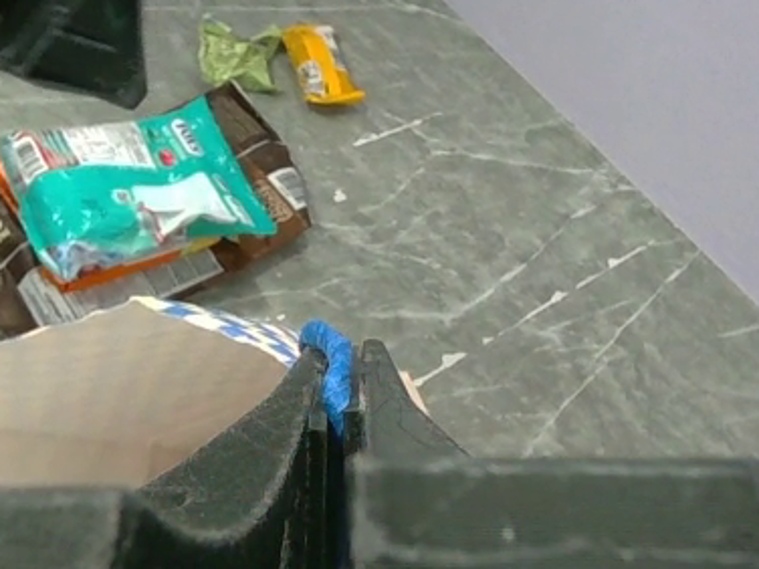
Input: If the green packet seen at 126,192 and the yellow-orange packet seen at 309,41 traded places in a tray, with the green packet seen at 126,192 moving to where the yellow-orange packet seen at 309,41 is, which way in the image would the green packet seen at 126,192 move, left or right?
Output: right
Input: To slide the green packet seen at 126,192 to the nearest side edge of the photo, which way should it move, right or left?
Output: left
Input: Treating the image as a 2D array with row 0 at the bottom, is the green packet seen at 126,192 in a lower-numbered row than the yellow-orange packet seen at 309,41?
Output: yes
